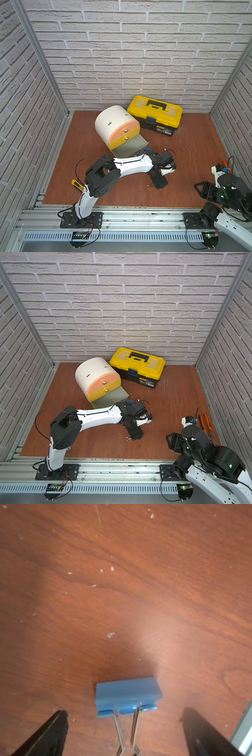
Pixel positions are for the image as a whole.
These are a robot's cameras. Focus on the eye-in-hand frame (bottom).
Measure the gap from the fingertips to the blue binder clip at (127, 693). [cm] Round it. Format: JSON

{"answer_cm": 2}

